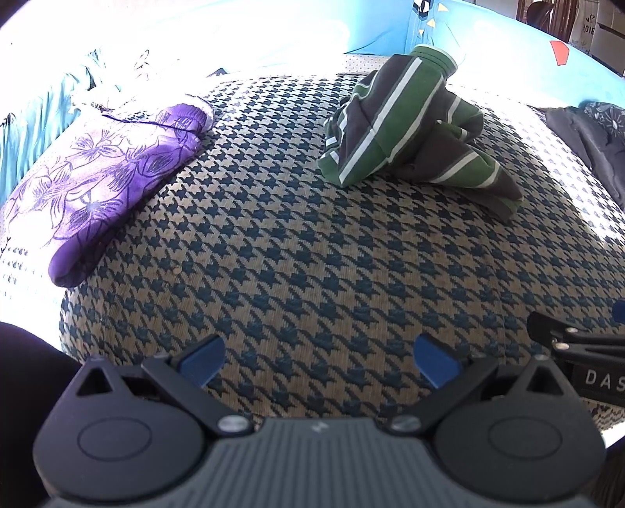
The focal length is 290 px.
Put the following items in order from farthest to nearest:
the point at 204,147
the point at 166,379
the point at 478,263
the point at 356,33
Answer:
1. the point at 356,33
2. the point at 204,147
3. the point at 478,263
4. the point at 166,379

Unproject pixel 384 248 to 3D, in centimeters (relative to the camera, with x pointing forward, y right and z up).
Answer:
(23.1, 5.3, 1.7)

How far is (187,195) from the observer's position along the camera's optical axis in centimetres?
28.4

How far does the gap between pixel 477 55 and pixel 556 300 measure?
46.9 cm

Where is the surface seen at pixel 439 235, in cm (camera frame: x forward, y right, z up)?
(23.4, 10.3, 2.9)

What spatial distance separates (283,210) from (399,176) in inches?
4.69

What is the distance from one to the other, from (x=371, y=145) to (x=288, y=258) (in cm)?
13.0

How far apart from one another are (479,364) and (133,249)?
0.29m

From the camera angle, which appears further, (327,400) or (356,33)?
(356,33)

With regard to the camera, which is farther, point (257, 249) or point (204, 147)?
point (204, 147)

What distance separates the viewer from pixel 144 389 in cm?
7.3

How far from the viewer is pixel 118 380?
6.3 cm

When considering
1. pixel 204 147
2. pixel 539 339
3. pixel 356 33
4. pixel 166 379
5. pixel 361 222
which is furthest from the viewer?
pixel 356 33

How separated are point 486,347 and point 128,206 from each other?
1.109 ft

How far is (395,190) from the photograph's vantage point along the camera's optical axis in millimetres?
266

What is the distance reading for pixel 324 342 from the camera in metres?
0.19

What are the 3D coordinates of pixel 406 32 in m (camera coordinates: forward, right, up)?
(0.374, 0.155, 0.424)

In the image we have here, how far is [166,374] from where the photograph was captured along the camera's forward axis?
0.243ft

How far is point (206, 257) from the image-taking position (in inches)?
9.31

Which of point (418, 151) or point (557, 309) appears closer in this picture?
point (557, 309)

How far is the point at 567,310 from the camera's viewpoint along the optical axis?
0.19 meters

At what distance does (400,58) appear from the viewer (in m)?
0.21

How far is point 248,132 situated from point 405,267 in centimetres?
26.9
